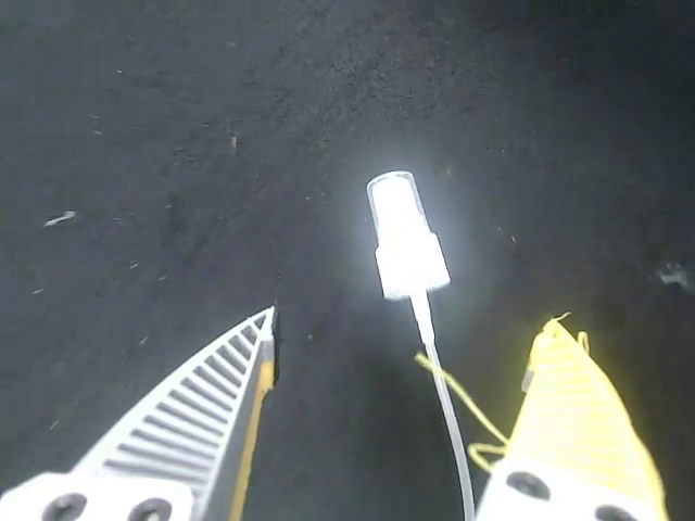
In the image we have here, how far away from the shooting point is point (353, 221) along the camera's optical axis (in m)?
0.185

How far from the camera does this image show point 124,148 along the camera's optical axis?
0.652ft

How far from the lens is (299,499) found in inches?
6.53

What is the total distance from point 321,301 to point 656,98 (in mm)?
149

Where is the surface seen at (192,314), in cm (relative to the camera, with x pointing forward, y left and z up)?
(18.2, 5.2, -2.2)

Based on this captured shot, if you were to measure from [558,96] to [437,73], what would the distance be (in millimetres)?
47

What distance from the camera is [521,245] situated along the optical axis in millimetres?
179

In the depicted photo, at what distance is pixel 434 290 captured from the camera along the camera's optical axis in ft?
0.580

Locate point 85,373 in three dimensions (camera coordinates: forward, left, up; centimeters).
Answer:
(17.9, 9.0, -4.3)

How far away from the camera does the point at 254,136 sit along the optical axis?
0.642 feet

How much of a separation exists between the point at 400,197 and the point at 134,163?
10.6 centimetres

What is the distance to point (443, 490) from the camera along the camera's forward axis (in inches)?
6.45

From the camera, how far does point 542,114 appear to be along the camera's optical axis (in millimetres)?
190

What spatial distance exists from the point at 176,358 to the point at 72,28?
0.496 ft

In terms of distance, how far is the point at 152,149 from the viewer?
19.8cm

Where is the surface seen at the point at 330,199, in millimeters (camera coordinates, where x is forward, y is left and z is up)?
(187, 1, 21)

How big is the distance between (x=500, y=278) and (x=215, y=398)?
116 millimetres

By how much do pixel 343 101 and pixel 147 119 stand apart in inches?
3.15
